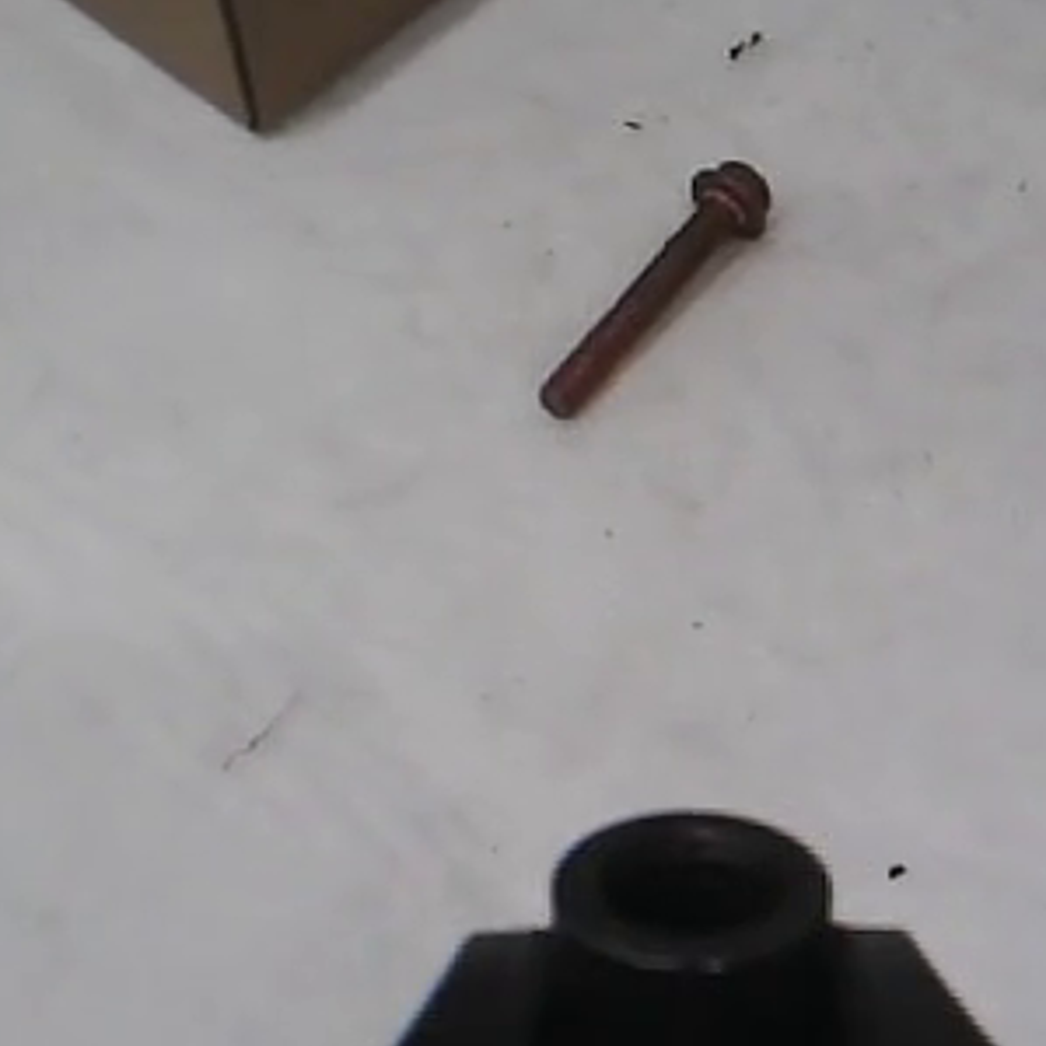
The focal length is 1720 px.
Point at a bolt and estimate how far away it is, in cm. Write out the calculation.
Location: (729, 190)
Opposite edges: (539, 392), (757, 175)
Size in pixels = √((757 − 539)² + (392 − 175)²) = 308 px
Real size ≈ 7.4 cm
Distance from the camera = focal length × real size / size in pixels = 1720 × 7.4 / 308 = 41.3 cm
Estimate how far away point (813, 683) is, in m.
0.36
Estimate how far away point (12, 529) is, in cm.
36.6
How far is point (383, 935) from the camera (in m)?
0.33
